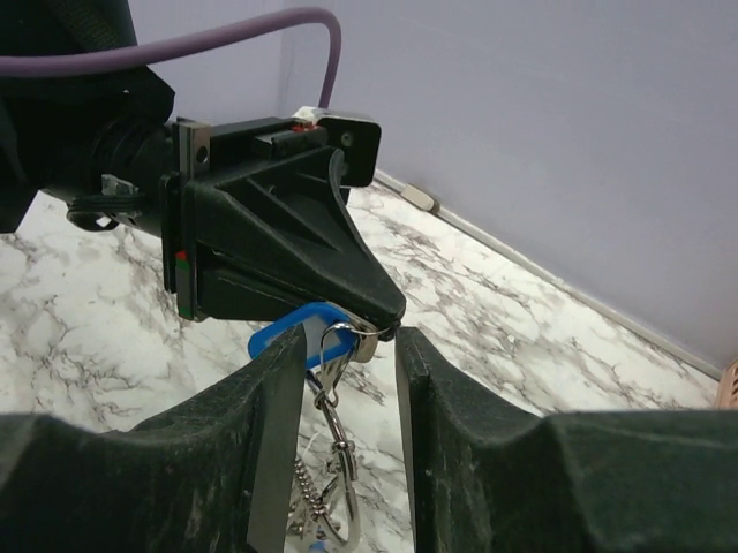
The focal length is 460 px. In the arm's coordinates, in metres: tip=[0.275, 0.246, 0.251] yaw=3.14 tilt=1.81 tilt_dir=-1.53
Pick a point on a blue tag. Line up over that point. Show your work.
Blue tag: pixel (316, 316)
Spot straight below the gripper: (349, 336)
Offset right in the image ≈ -0.012 m
Offset up in the image ≈ 0.006 m
Image right, in the arm's axes = (cos(yaw), sin(yaw)) = (cos(3.14), sin(3.14)) = (-1.000, 0.002)
Image up, in the arm's axes = (-sin(yaw), cos(yaw)) = (-0.002, -1.000)
Move = offset right × image right + offset up × image up = -0.012 × (-1.000, 0.002) + 0.006 × (-0.002, -1.000) = (0.012, -0.006) m
Goal = tip + move = (0.275, 0.246) + (0.012, -0.006) = (0.287, 0.240) m
Distance to move = √(0.012² + (-0.006)²) = 0.013 m
Lined up already (within 0.02 m)? 0.013 < 0.02, so yes
